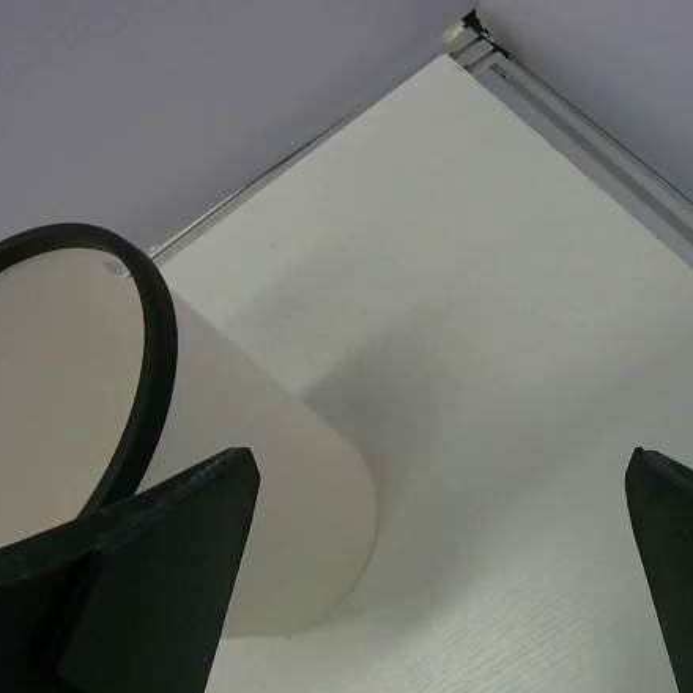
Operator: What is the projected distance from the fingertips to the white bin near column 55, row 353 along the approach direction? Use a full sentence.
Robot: Along the tool axis, the white bin near column 55, row 353 sits beyond the tool tip by 150 mm.
